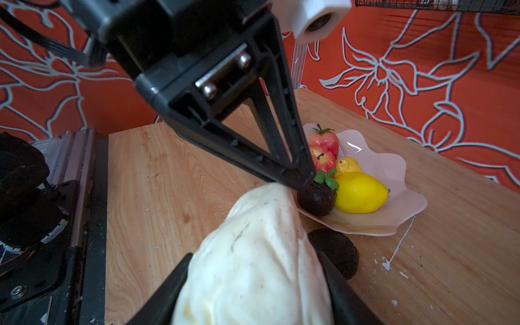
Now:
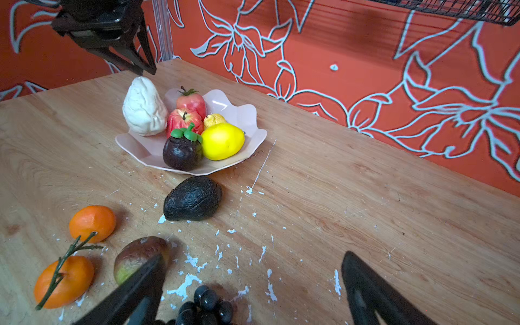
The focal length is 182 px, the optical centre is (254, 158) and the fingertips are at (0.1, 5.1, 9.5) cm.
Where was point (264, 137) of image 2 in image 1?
[424, 206]
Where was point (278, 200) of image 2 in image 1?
[431, 297]
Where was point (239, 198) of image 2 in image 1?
[372, 270]
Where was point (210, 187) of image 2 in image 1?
[351, 252]
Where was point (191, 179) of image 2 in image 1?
[326, 231]
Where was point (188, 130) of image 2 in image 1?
[329, 177]
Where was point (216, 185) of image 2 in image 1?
[355, 250]
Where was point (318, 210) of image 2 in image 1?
out of view
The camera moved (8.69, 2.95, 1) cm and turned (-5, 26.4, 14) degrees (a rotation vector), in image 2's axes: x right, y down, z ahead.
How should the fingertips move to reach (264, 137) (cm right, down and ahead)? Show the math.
Match in image 1: (424, 206)
Lens distortion: small
Without the rotation = (424, 206) rotated by (5, -26.4, -14) degrees = (311, 157)
Parallax in x = 311 - 264 = 47 px
Pixels from centre = 311 - 254 = 57 px
Depth = (focal length × move right - pixels from centre × move ahead) / parallax = (182 × 8.69 - 57 × 1) / 47 = (1581.58 - 57) / 47 = 1524.58 / 47 = 32.4 cm
Right of the camera = (x - centre x) × depth / focal length = (264 - 254) × 32.4 / 182 = 1.8 cm
Down from the camera = (y - centre y) × depth / focal length = (137 - 158) × 32.4 / 182 = -3.7 cm
Offset = (right, down, depth) - fingertips = (1.8, -3.7, 32.4) - (0.1, 5.1, 9.5) = (1.7, -8.8, 22.9) cm
If I closed now, would that point be between the fingertips? no
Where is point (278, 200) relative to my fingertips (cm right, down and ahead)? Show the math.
Match in image 1: (431, 297)
Lens distortion: small
Without the rotation = (431, 297) rotated by (5, -26.4, -14) degrees = (326, 218)
Parallax in x = 326 - 278 = 48 px
Pixels from centre = 326 - 254 = 72 px
Depth = (focal length × move right - pixels from centre × move ahead) / parallax = (182 × 8.69 - 72 × 1) / 48 = (1581.58 - 72) / 48 = 1509.58 / 48 = 31.4 cm
Right of the camera ≈ 4.1 cm
Down from the camera ≈ 6.8 cm
Offset = (right, down, depth) - fingertips = (4.1, 6.8, 31.4) - (0.1, 5.1, 9.5) = (4.0, 1.7, 21.9) cm
If I closed now, would that point be between the fingertips? no
